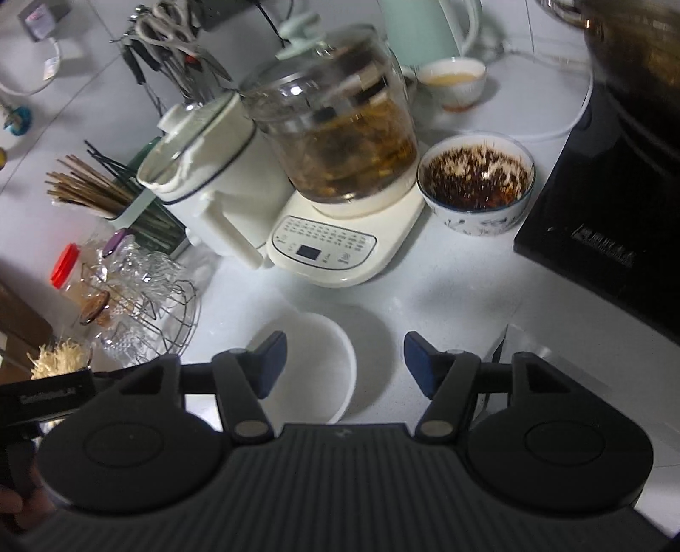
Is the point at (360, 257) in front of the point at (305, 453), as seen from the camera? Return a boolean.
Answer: False
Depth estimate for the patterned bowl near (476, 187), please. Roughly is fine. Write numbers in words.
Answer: Three hundred thirty-four millimetres
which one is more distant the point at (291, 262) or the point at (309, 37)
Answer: The point at (291, 262)
